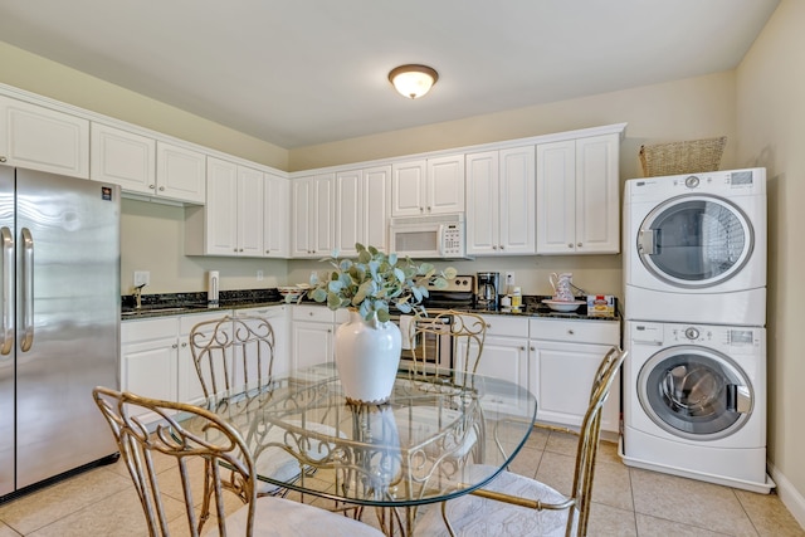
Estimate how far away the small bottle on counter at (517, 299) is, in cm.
337.5
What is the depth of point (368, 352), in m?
1.50
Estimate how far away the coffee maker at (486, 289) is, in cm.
350.4
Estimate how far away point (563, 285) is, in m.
3.21
